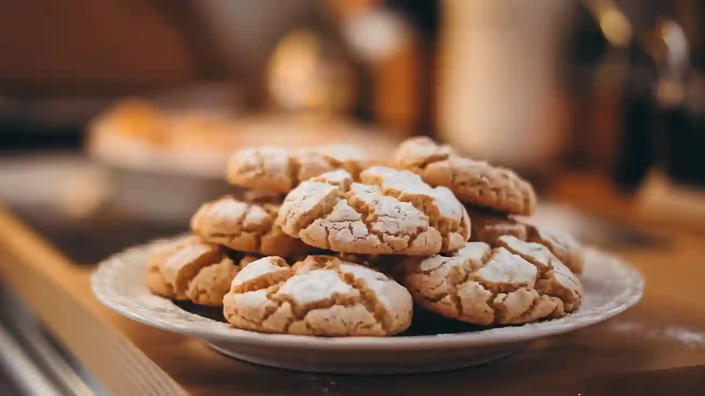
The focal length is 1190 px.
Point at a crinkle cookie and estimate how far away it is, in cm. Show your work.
Pixel: (374, 213)
Edges: (281, 207), (469, 220)
Apparent size = √((469 − 281)² + (220 − 207)²) = 188 px
Actual size ≈ 7.4 cm
Distance = focal length × actual size ÷ apparent size = 1190 × 7.4 ÷ 188 = 46.8 cm
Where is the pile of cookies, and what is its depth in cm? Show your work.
Pixel: (369, 244)
Edges: (162, 247), (581, 247)
Apparent size = 581 − 162 = 419 px
Actual size ≈ 16.7 cm
Distance = focal length × actual size ÷ apparent size = 1190 × 16.7 ÷ 419 = 47.4 cm
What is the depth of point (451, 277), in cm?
46.1
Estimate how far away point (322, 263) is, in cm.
46.8
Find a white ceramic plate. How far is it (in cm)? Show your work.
Pixel: (362, 350)
Edges: (96, 295), (633, 303)
Apparent size = √((633 − 96)² + (303 − 295)²) = 537 px
Actual size ≈ 20.8 cm
Distance = focal length × actual size ÷ apparent size = 1190 × 20.8 ÷ 537 = 46.1 cm
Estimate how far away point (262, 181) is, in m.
0.502
